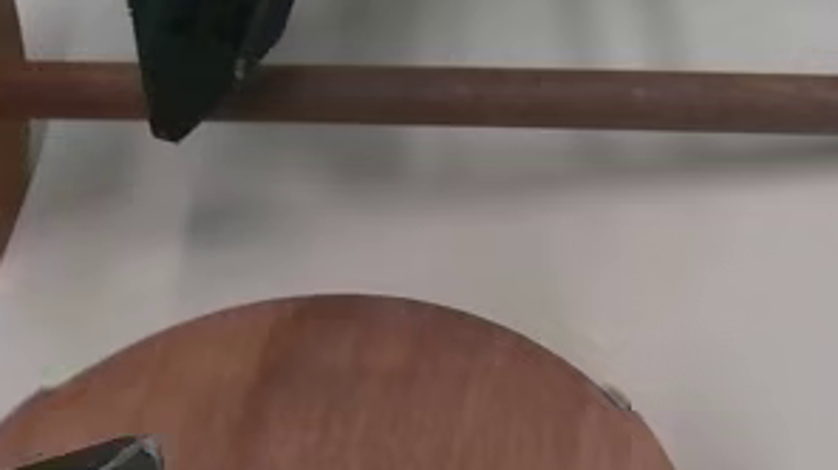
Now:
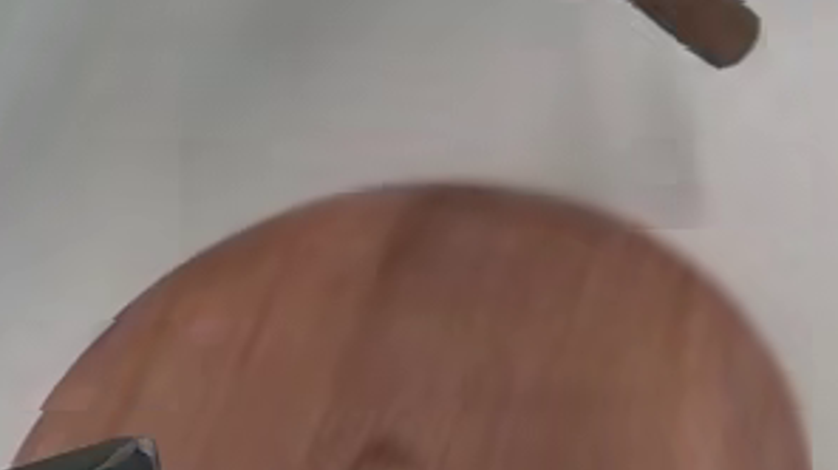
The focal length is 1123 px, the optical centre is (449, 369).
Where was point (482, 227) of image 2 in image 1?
[358, 339]
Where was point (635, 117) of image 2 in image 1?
[516, 212]
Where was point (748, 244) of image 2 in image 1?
[637, 341]
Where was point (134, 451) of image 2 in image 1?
on the gripper
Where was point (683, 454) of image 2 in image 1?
out of view
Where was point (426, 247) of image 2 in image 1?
[299, 364]
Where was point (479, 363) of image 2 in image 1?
out of view
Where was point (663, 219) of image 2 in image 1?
[549, 318]
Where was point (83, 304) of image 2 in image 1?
out of view
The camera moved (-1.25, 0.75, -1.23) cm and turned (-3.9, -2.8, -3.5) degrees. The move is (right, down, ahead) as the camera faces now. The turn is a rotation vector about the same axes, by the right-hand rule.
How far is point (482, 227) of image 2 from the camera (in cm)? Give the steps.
Match in image 1: (358, 339)
Lens distortion: small
With the camera's turn undone = (358, 339) rotated by (3.9, 2.8, 3.5) degrees = (417, 259)
Disparity in x = 417 − 482 = -65 px
Pixels from centre = 417 − 449 = -32 px
Depth = (focal length × move right − pixels from centre × move ahead) ÷ disparity = (1123 × (-1.25) − (-32) × (-1.23)) ÷ (-65) = (-1403.75 − 39.36) ÷ (-65) = -1443.11 ÷ (-65) = 22.2 cm
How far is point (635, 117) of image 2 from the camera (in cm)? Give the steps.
Match in image 1: (516, 212)
Lens distortion: small
With the camera's turn undone = (516, 212) rotated by (3.9, 2.8, 3.5) degrees = (584, 139)
Disparity in x = 584 − 635 = -51 px
Pixels from centre = 584 − 449 = 135 px
Depth = (focal length × move right − pixels from centre × move ahead) ÷ disparity = (1123 × (-1.25) − 135 × (-1.23)) ÷ (-51) = (-1403.75 − (-166.05)) ÷ (-51) = -1237.7 ÷ (-51) = 24.3 cm
